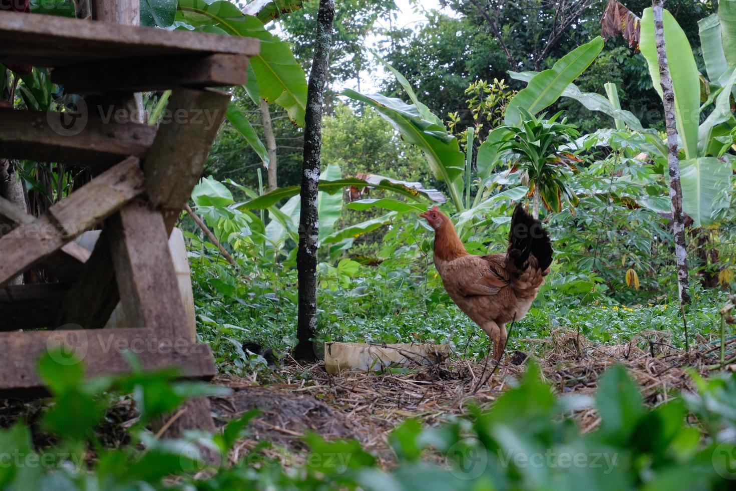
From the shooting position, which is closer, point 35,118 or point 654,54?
point 35,118

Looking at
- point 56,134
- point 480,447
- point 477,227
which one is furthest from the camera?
point 477,227

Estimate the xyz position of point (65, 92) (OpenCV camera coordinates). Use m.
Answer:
(-1.15, -0.58, 2.39)

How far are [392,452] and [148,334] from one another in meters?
0.82

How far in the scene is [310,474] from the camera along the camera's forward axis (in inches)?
46.4

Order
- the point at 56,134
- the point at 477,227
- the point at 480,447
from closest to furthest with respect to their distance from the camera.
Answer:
the point at 480,447 → the point at 56,134 → the point at 477,227

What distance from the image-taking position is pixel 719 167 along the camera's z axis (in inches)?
335

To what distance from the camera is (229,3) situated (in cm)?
480

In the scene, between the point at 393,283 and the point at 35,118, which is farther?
the point at 393,283

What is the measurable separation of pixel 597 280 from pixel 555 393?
604 centimetres

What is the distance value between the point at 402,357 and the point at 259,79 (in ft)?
10.3

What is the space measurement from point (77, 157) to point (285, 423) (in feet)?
3.76

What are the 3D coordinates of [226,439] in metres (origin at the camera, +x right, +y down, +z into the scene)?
(-0.30, 0.41, 1.33)

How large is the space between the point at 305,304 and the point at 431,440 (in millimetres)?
2973

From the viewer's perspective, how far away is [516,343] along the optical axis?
4.80 m

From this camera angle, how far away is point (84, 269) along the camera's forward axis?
97.0 inches

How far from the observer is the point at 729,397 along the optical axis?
1184 mm

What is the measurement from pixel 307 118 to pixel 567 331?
212 cm

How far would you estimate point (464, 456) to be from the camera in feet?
3.79

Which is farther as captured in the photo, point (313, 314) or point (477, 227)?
point (477, 227)

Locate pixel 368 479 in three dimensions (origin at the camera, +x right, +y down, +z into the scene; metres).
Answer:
(0.00, 0.34, 0.92)

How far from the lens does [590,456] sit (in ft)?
3.36

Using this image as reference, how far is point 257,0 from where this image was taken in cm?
583
